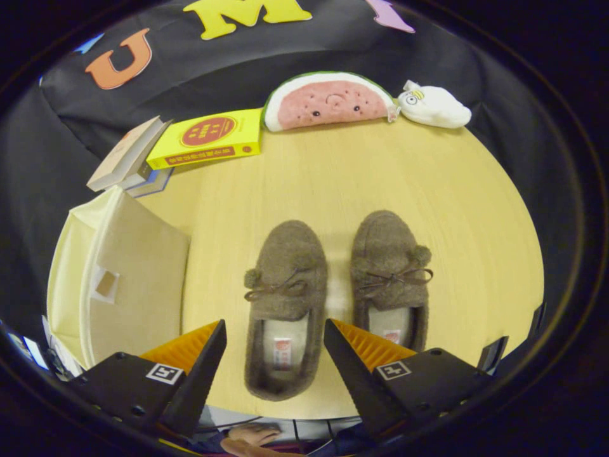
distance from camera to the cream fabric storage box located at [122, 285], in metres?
That's 0.142 m.
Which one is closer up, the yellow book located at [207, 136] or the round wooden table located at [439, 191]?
It looks like the round wooden table is nearer.
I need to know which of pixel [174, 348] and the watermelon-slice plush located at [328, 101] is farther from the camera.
It would be the watermelon-slice plush located at [328, 101].
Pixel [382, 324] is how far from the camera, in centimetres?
16.6 cm or so.
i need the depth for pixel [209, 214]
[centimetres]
The depth is 32.7 cm.
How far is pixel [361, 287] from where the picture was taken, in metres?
0.181 m or so.
